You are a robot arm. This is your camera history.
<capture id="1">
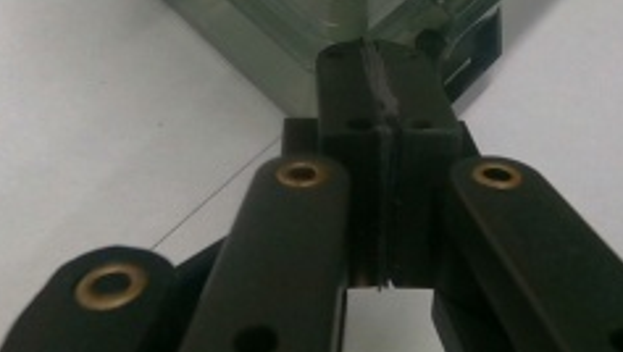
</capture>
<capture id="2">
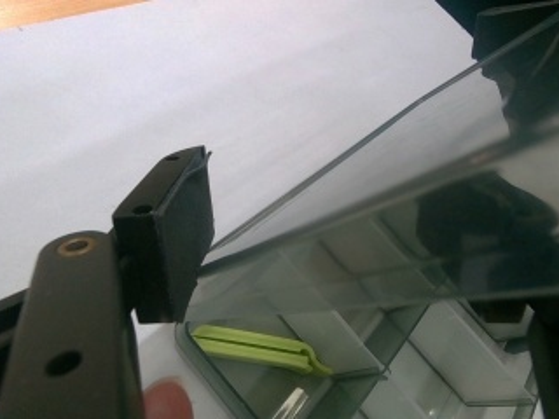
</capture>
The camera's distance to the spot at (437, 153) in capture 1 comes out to 0.082 meters.
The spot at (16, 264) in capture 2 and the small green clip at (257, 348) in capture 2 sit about 0.105 meters from each other.
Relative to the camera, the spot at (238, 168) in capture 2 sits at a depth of 0.217 meters.
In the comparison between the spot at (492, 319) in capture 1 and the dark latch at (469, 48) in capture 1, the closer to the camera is the spot at (492, 319) in capture 1.
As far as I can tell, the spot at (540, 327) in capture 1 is 0.056 meters from the camera.
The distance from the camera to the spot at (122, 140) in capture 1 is 0.132 meters.
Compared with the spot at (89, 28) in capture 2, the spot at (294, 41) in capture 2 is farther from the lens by 0.065 meters.
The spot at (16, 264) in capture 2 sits 0.157 meters from the camera.
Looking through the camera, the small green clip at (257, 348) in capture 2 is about 0.163 meters away.
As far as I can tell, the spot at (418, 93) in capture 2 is 0.317 meters from the camera.
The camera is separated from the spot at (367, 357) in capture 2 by 0.147 meters.
